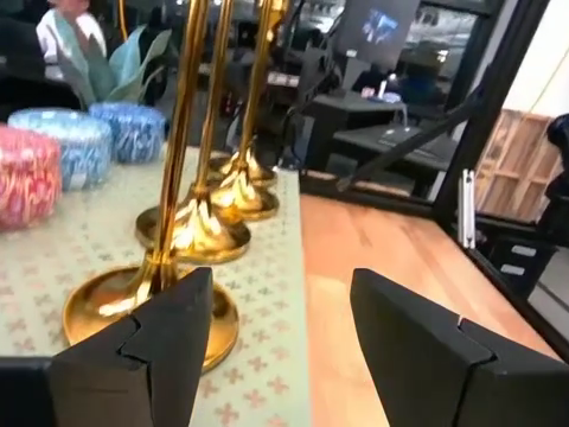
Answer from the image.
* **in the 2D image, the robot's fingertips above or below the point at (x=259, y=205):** below
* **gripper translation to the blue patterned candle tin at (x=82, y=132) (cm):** left by 11.8 / up by 2.2 / forward by 15.9
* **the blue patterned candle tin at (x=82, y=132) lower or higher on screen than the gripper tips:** higher
